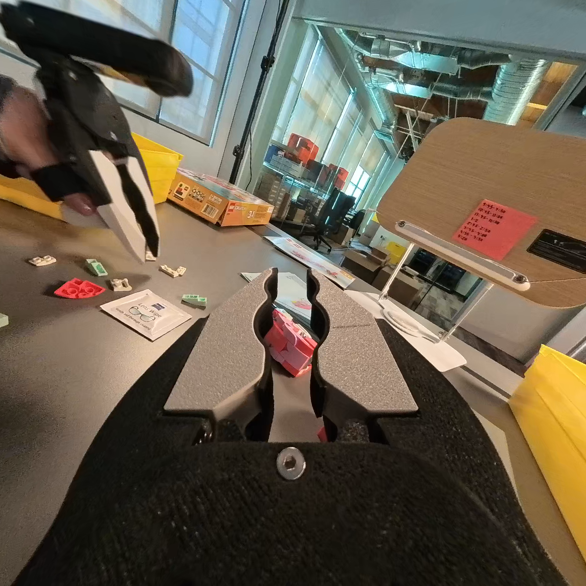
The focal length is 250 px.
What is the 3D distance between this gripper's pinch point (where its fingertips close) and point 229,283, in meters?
0.21

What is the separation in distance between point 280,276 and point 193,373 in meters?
0.37

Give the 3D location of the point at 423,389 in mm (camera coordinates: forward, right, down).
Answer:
(69, 37, 27)

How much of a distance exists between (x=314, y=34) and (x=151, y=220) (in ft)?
16.51

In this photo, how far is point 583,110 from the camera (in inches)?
92.44

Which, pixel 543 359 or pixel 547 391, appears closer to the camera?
pixel 547 391

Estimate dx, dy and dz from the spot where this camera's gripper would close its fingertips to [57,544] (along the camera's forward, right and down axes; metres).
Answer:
(-0.110, -0.041, 0.058)

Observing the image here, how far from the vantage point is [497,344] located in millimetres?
3402

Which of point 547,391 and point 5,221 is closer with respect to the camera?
point 5,221

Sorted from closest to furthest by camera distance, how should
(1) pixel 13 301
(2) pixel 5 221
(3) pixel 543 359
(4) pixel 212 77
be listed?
(1) pixel 13 301 < (2) pixel 5 221 < (3) pixel 543 359 < (4) pixel 212 77

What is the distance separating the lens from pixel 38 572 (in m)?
0.04

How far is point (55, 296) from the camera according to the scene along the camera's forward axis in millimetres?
198

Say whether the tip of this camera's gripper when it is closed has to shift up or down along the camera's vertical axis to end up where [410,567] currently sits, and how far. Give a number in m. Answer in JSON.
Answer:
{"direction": "down", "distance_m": 0.056}

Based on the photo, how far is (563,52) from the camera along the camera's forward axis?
6.082 feet

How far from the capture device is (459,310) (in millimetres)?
3529

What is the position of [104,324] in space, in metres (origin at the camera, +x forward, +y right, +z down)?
(0.195, -0.149, 0.025)

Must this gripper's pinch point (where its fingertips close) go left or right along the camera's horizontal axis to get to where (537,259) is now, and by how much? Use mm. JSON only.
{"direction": "right", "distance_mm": 353}

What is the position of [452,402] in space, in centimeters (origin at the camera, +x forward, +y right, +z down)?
(6.6, 4.3, 2.9)

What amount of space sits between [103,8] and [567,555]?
3.57 metres

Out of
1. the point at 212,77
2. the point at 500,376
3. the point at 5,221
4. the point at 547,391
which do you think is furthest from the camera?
the point at 212,77

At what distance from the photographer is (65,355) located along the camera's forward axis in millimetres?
162

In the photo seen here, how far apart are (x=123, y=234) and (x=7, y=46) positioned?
2.90m

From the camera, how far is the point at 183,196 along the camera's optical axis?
527 mm

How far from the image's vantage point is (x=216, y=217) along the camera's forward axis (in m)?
0.51

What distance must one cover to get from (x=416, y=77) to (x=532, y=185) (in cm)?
459.7

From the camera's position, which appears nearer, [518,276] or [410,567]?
[410,567]

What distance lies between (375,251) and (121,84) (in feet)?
10.44
